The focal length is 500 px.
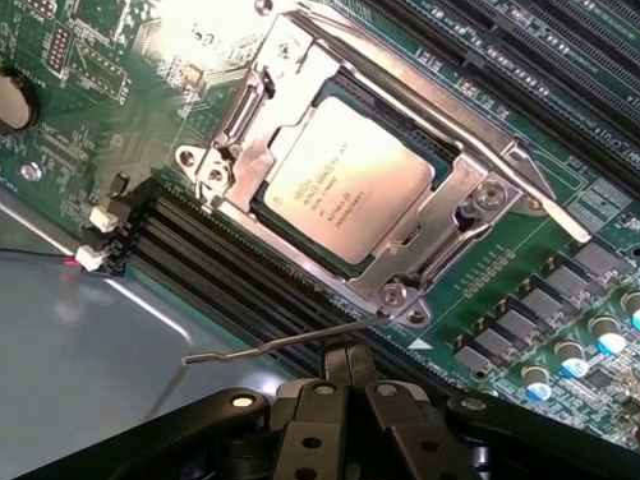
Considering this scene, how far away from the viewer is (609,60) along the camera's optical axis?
0.117 metres

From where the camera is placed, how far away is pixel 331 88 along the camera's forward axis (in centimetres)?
13.9

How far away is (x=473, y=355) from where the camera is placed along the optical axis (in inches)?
6.65

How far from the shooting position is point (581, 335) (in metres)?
0.163

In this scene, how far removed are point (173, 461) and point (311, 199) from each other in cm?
8.7

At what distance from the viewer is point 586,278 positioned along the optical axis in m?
0.148

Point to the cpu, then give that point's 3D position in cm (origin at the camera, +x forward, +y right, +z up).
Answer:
(336, 184), at (15.0, 0.5, 1.7)

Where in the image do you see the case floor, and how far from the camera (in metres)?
(9, 351), 0.159 metres

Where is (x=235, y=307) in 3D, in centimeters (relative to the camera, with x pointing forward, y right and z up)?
(19.2, -3.2, -2.6)

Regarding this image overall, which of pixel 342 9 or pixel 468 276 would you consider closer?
pixel 342 9

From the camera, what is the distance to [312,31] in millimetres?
131

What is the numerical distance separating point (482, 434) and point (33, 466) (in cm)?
12.3

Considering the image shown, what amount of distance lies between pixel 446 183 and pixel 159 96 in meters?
0.095

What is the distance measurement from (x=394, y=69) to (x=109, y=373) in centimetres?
13.7

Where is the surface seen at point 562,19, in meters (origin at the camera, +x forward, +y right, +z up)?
(0.119, 0.057, 0.052)

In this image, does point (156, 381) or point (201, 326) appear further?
point (201, 326)

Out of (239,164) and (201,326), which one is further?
(201,326)

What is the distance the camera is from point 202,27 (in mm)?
145

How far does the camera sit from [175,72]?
0.507 feet

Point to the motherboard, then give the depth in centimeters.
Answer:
[88,30], 15.5 centimeters
